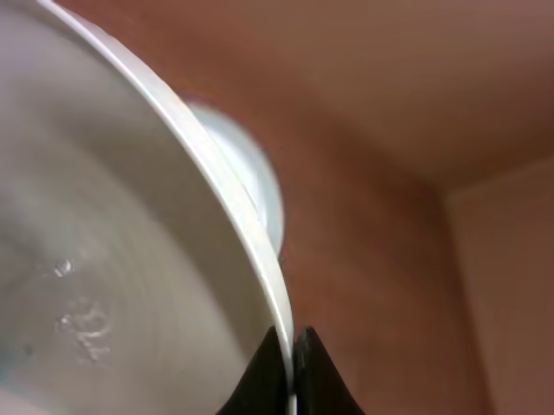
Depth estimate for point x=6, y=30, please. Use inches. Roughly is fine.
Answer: Estimated at 4 inches.
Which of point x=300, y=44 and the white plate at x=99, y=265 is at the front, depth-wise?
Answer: Looks like the white plate at x=99, y=265.
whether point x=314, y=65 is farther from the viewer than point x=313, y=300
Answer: Yes.
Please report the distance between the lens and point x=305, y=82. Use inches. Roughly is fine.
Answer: I'd estimate 23 inches.
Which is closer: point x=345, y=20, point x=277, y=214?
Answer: I'd say point x=277, y=214.
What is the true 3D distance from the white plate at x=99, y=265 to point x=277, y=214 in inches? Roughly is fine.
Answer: About 12 inches apart.
